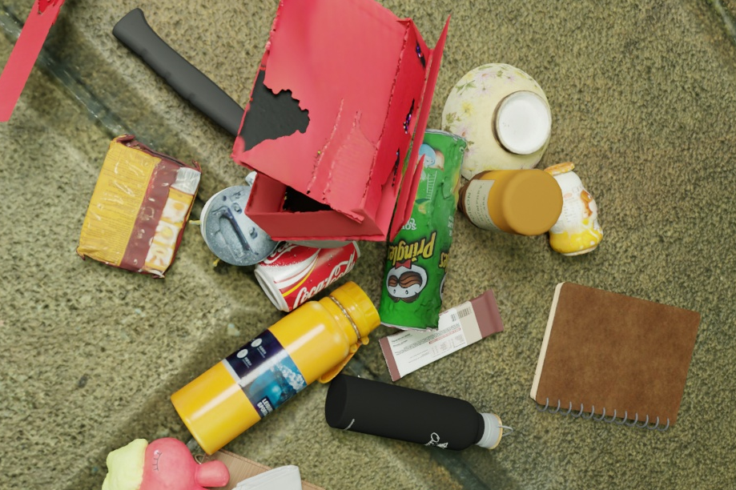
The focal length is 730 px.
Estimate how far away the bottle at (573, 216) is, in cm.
88.5
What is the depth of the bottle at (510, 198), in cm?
80.3
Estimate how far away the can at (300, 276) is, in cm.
79.4
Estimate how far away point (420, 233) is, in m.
0.787
